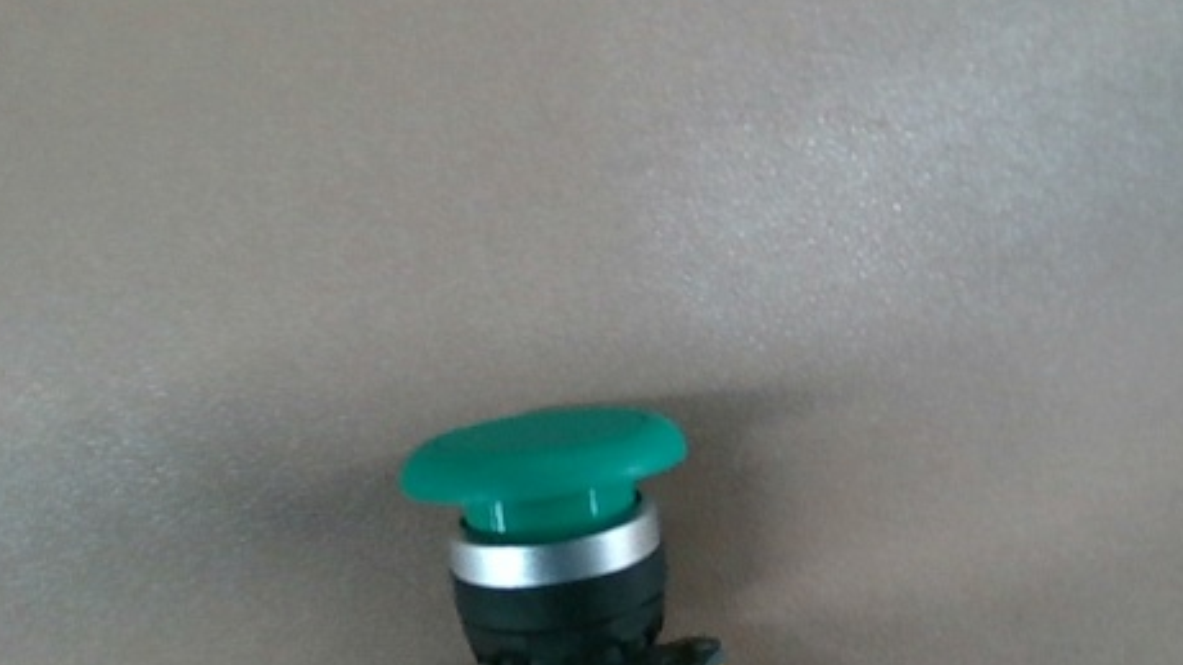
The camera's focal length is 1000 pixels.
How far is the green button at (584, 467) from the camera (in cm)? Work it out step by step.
True span ≈ 3.5 cm
Edges: (423, 500), (685, 448)
Apparent span = √((685 − 423)² + (500 − 448)²) = 267 px
Distance from the camera = focal length × true span / apparent span = 1000 × 3.5 / 267 = 13.1 cm
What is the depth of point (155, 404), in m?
0.153
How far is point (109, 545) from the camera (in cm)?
15.4
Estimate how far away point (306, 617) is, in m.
0.155
